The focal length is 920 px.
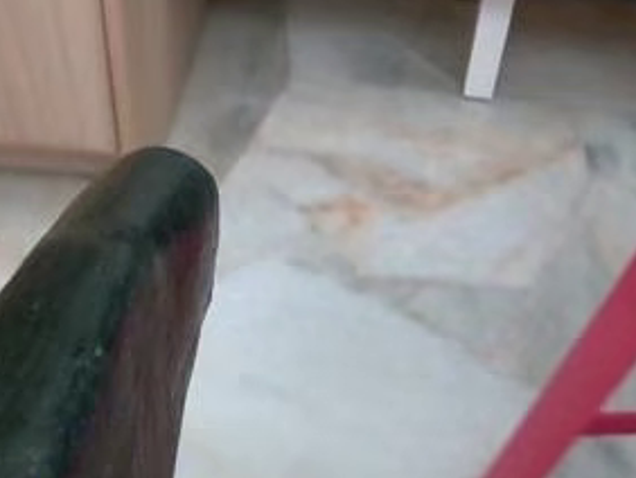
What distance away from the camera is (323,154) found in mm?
1039

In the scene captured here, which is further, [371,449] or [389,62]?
[389,62]

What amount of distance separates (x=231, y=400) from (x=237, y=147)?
1.062 feet

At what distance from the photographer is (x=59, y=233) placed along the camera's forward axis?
0.271 ft

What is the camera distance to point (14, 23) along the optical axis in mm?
787

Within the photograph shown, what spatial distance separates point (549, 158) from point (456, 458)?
0.413 meters

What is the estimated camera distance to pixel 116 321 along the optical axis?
7.2cm

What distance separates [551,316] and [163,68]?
1.545ft

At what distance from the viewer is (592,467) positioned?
797 mm

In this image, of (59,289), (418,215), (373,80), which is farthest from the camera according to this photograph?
(373,80)

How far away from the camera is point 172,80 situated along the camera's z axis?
1005 millimetres

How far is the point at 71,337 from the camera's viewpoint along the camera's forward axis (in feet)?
0.225

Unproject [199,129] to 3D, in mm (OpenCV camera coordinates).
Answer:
(-134, -126, 1054)

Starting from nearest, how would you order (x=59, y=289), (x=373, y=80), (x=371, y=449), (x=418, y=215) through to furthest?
(x=59, y=289)
(x=371, y=449)
(x=418, y=215)
(x=373, y=80)

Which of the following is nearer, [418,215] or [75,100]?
[75,100]

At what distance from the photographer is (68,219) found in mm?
85

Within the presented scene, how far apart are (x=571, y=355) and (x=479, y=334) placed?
0.315 metres

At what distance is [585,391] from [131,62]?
1.647 ft

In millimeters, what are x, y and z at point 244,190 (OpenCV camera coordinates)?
(-78, -53, 993)

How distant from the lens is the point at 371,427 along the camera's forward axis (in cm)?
81.1

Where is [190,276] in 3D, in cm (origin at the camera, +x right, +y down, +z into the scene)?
(-1.3, 0.4, 9.5)

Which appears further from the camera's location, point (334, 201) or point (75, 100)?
point (334, 201)

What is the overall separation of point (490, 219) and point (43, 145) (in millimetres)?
462
